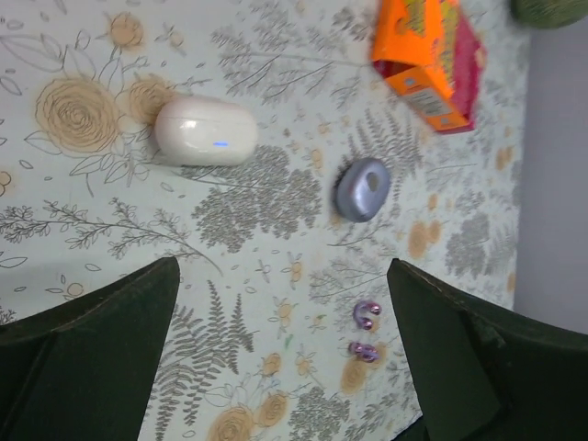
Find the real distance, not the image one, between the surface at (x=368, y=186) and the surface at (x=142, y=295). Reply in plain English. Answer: 9.4 inches or so.
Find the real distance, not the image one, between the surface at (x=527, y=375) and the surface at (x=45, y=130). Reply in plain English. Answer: 8.4 inches or so.
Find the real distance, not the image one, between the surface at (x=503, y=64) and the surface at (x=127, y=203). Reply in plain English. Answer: 24.4 inches or so.
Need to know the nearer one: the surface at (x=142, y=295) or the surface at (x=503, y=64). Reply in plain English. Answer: It looks like the surface at (x=142, y=295) is nearer.
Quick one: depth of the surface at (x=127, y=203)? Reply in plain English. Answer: 8.2 inches, roughly.
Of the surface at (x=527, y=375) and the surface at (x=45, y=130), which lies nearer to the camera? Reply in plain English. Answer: Closer: the surface at (x=527, y=375)
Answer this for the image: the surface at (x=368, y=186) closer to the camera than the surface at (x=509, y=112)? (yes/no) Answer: Yes
